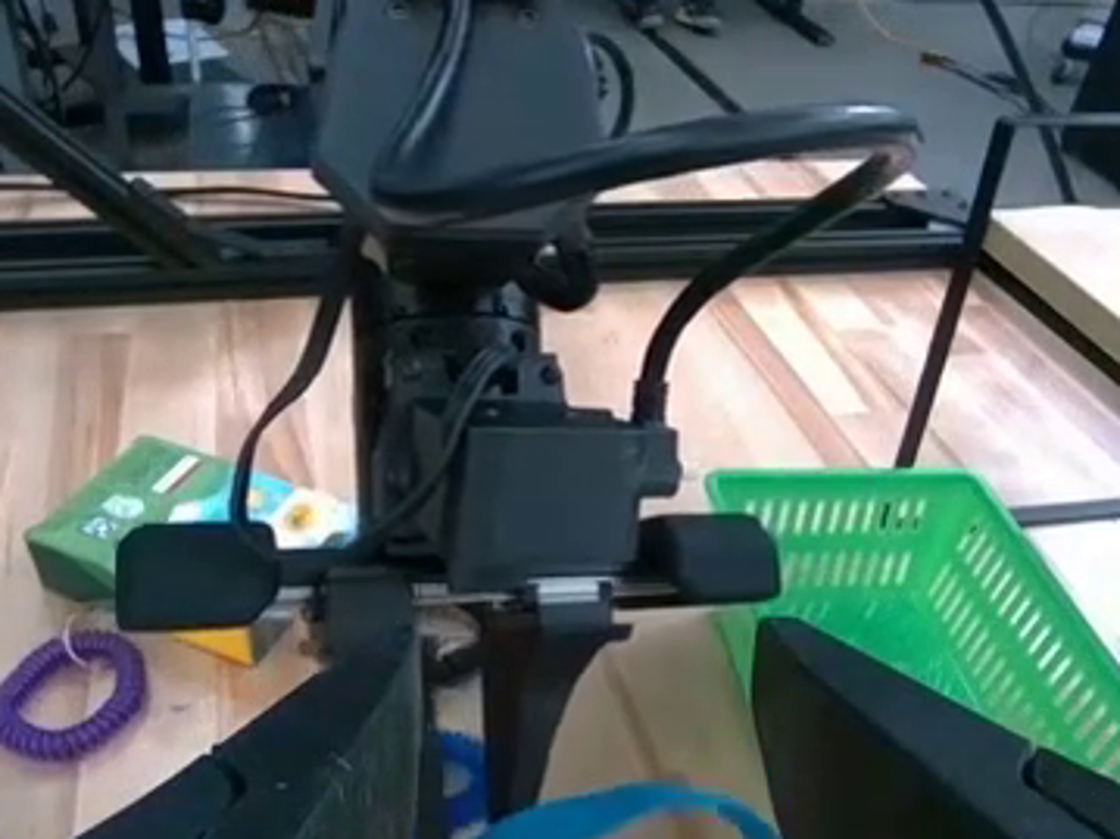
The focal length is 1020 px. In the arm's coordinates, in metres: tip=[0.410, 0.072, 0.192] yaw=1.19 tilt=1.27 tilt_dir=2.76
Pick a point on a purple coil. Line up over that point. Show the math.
Purple coil: pixel (35, 743)
Going straight down, the gripper lands: below the image
Error right in the image ~ -0.166 m
Error up in the image ~ 0.138 m
Image right, in the arm's axes = (cos(yaw), sin(yaw)) = (cos(1.19), sin(1.19)) = (0.372, 0.928)
Image up, in the arm's axes = (-sin(yaw), cos(yaw)) = (-0.928, 0.372)
Move = error right * image right + error up * image up = -0.166 * (0.372, 0.928) + 0.138 * (-0.928, 0.372) = (-0.190, -0.103) m
Goal = tip + move = (0.410, 0.072) + (-0.190, -0.103) = (0.220, -0.031) m
Length of the move = sqrt((-0.190)**2 + (-0.103)**2) = 0.216 m
Lined up before moving (within 0.02 m)? 0.216 >= 0.02, so no
